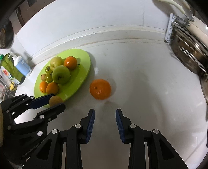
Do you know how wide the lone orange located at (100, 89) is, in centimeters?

Around 4.2 centimeters

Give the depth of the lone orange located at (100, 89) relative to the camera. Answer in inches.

Around 5.7 inches

